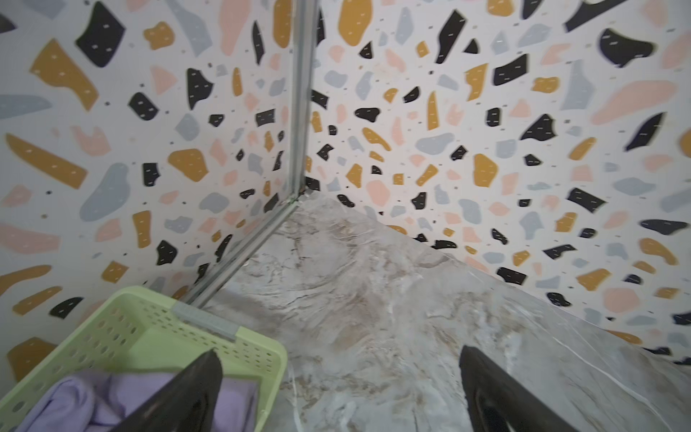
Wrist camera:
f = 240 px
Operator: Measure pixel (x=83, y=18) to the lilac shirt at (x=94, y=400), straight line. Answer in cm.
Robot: Somewhere around 32.7 cm.
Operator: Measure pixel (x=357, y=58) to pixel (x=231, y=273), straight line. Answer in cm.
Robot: Somewhere around 40.4 cm.
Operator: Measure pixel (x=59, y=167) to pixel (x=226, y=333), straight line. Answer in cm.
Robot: Somewhere around 21.2 cm.
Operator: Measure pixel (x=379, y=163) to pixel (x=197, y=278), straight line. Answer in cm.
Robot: Somewhere around 40.5 cm.
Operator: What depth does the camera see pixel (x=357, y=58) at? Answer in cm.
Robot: The depth is 41.7 cm.
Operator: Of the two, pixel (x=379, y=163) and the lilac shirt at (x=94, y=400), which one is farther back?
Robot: Pixel (x=379, y=163) is the more distant one.
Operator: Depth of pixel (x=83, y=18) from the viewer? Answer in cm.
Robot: The camera is 19.9 cm from pixel (x=83, y=18).
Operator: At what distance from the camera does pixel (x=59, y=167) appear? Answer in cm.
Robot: About 22.0 cm.
